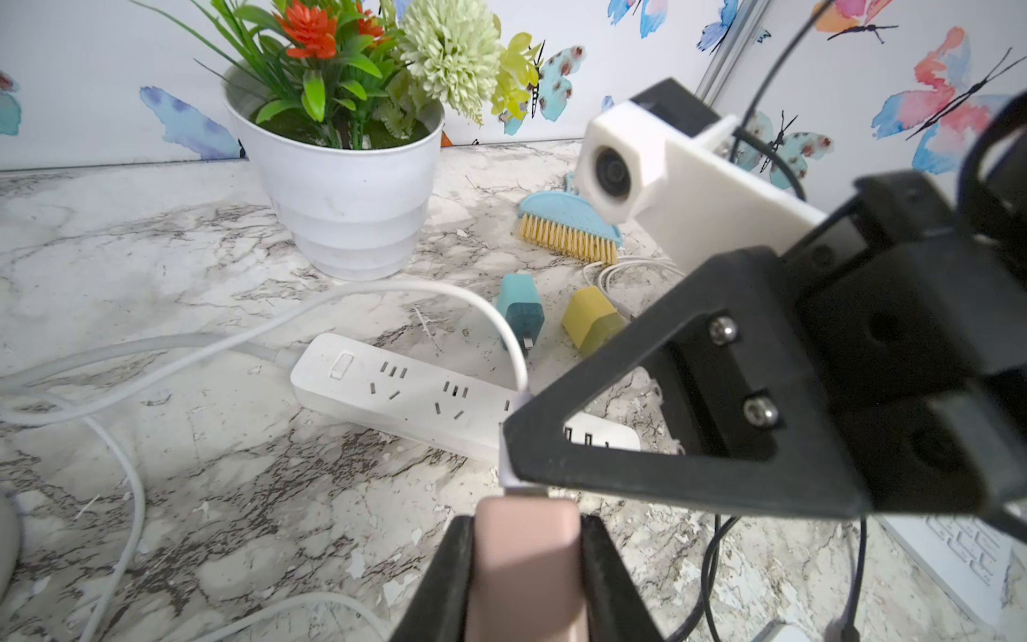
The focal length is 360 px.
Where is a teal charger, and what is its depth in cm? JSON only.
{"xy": [519, 304], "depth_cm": 27.0}
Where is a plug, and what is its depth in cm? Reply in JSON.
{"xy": [586, 333], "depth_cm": 29.1}
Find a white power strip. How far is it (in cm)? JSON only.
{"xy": [383, 391], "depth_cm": 22.0}
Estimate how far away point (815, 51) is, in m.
0.56
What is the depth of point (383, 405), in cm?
21.5
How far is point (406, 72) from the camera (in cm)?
22.9
